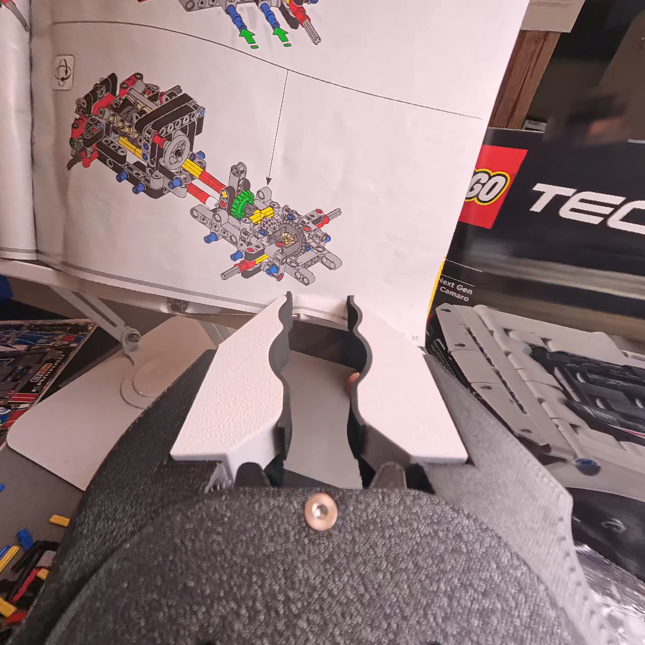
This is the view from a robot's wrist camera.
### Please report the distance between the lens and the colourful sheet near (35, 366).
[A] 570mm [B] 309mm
B

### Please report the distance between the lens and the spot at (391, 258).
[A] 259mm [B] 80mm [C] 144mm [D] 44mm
C

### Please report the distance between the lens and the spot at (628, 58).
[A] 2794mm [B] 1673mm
A

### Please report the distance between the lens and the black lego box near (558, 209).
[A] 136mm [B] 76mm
A

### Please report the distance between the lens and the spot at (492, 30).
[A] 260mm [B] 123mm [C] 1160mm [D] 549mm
B

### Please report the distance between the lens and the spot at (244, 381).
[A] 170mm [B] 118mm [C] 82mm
C

